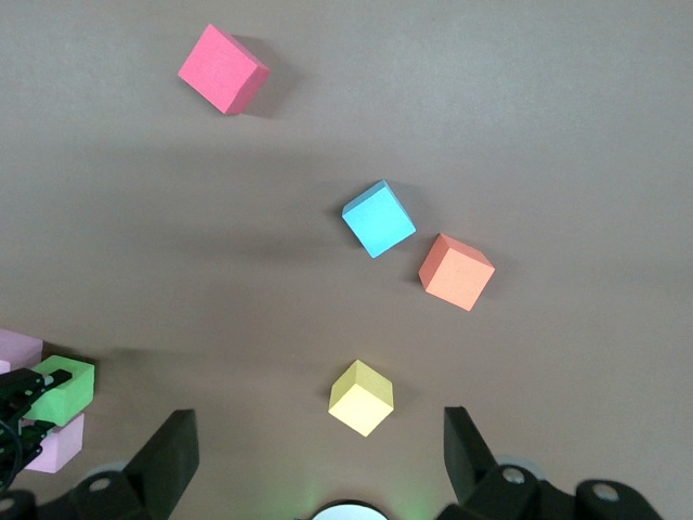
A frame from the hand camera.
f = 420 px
Based on this wrist cam shot, is the loose yellow block at [361, 398] left of where the TCP is now?
no
If we only count the gripper's forward direction, how far is the loose yellow block at [361, 398] from the fingertips?
About 14.1 inches along the axis.
